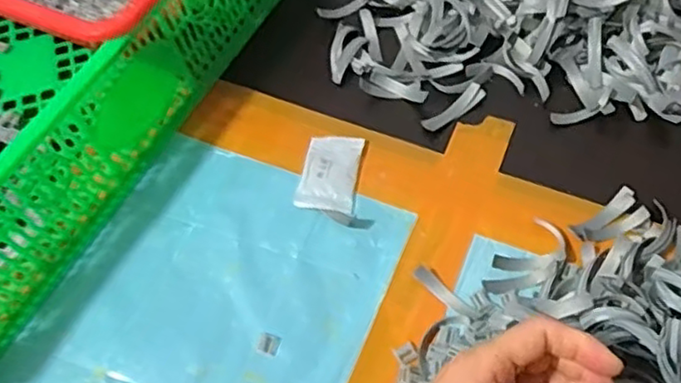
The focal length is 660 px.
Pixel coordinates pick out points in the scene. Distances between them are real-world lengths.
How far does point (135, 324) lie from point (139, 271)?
1.52 inches

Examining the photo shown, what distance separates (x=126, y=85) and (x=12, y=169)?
0.100 metres

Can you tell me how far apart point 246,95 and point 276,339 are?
211 millimetres

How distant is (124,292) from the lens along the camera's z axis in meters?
0.464

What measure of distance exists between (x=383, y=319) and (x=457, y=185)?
0.373 ft

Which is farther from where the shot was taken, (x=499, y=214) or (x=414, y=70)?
(x=414, y=70)

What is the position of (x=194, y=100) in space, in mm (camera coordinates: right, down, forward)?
(-110, -70, 549)

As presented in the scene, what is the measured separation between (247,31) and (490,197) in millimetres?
259

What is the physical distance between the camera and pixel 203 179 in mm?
507

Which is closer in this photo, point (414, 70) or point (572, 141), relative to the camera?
point (572, 141)

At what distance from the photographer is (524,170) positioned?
471 millimetres

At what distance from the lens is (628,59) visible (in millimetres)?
482

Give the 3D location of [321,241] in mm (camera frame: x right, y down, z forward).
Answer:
(-11, 35, 461)

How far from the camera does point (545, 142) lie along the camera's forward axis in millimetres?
481

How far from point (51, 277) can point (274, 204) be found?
0.155m

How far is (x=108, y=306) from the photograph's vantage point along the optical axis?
0.459 m

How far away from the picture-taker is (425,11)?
1.806 ft

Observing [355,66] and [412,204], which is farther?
[355,66]

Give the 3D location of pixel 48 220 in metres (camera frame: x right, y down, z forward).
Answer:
(-0.186, 0.021, 0.467)

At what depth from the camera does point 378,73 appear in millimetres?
526

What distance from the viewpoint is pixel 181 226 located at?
0.485 metres
